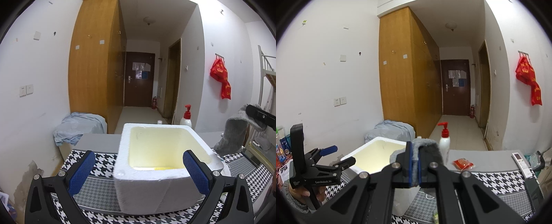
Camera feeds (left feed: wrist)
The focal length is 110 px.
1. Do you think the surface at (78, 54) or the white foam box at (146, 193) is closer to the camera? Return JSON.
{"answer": "white foam box at (146, 193)"}
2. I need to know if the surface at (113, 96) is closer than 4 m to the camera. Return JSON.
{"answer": true}
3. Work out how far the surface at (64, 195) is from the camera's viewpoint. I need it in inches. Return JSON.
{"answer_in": 1.6}
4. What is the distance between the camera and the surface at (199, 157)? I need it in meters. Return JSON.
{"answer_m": 0.180}
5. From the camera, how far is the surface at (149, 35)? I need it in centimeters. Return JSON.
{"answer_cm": 255.4}
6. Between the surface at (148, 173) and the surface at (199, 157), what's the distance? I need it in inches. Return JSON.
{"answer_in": 4.9}
